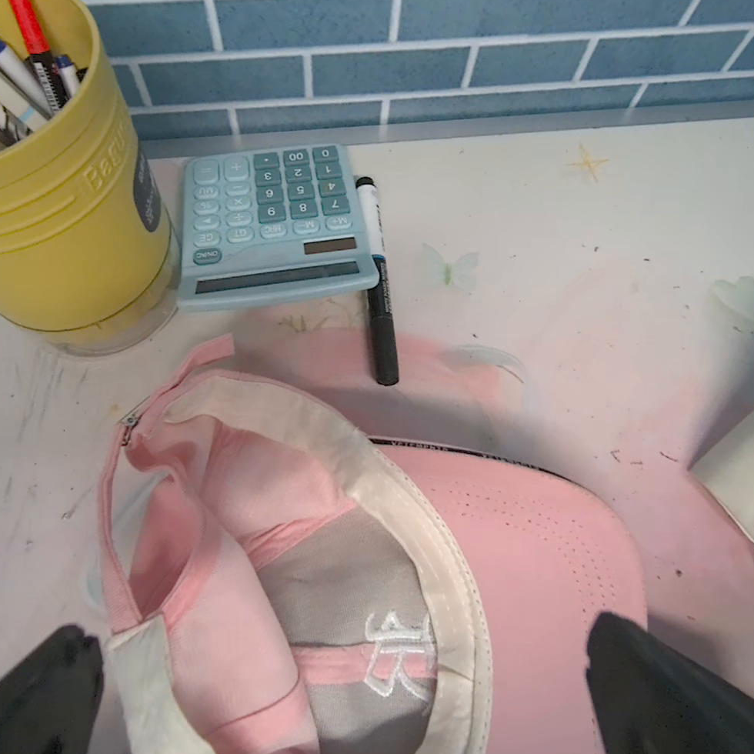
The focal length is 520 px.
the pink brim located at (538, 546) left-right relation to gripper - right
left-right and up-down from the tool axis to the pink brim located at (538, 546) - right 3.5in / down 3.7in
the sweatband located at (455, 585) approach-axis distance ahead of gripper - 3.2in
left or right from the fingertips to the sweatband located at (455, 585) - right
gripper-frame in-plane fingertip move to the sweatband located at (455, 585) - right 1.8in / down 3.6in
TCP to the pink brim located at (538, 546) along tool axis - 4.1in
